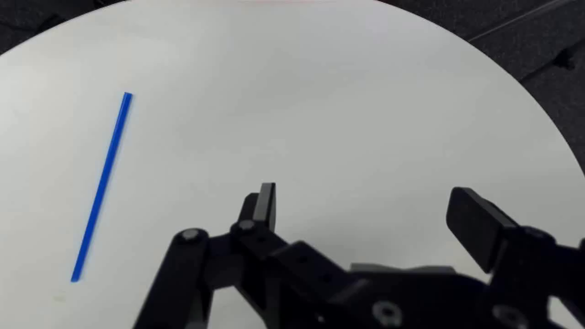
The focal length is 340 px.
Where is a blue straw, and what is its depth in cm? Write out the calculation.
Pixel: (103, 182)
Edges: (74, 281), (128, 93)
Size in pixels = sqrt((128 - 74)^2 + (281 - 93)^2) = 196 px
Physical size: about 24.1 cm
Distance from the camera = focal length * physical size / size in pixels = 340 * 24.1 / 196 = 41.8 cm
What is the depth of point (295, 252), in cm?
9.6
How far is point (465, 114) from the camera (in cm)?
50.1
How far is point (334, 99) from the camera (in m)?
0.458
